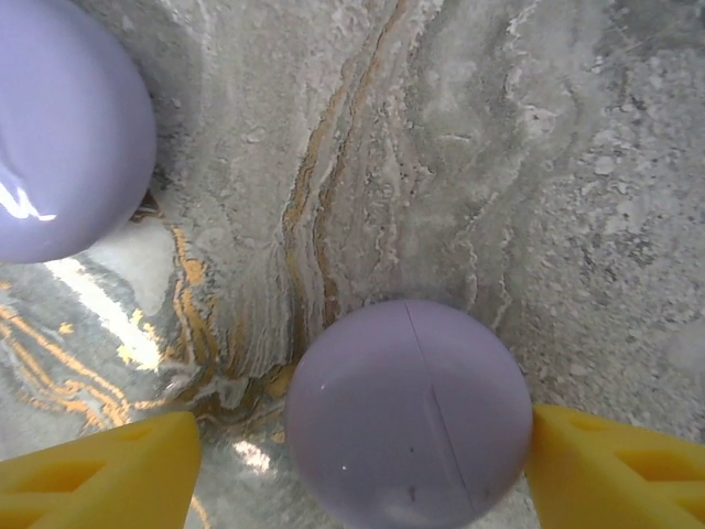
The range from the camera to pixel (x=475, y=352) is 8 cm.
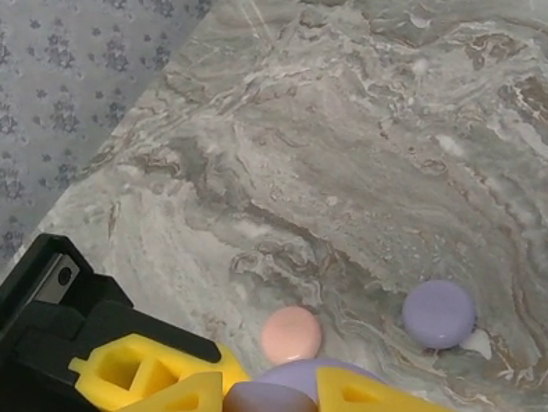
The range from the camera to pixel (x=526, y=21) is 52 cm.
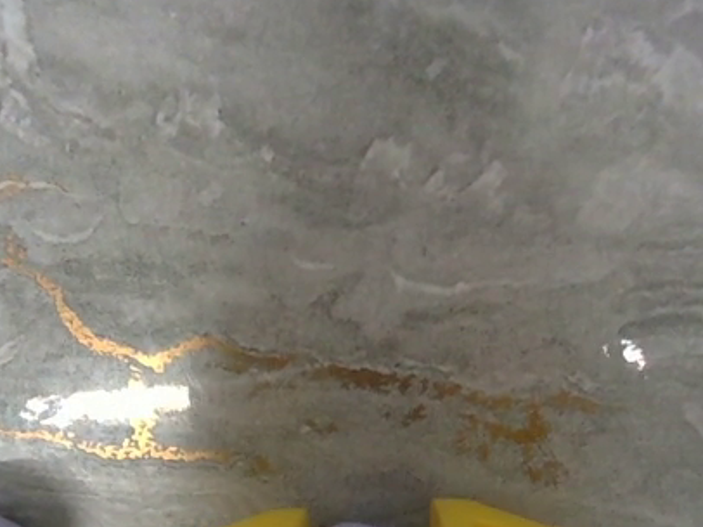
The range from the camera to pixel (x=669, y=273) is 8 cm.
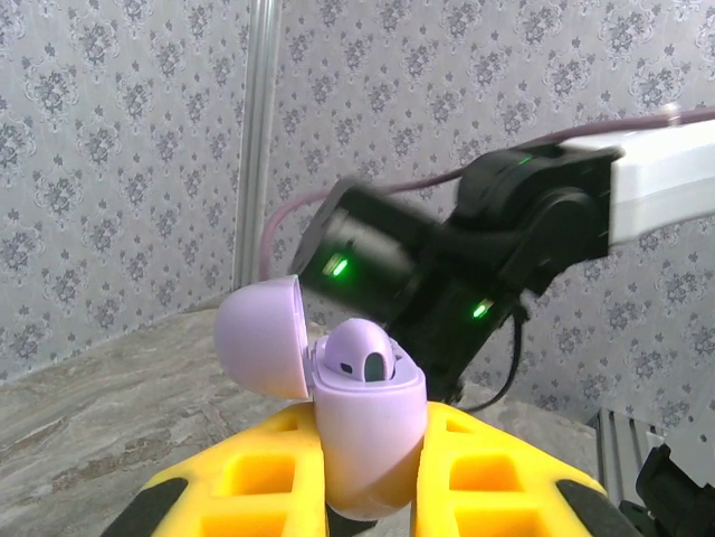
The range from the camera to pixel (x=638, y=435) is 66 cm.
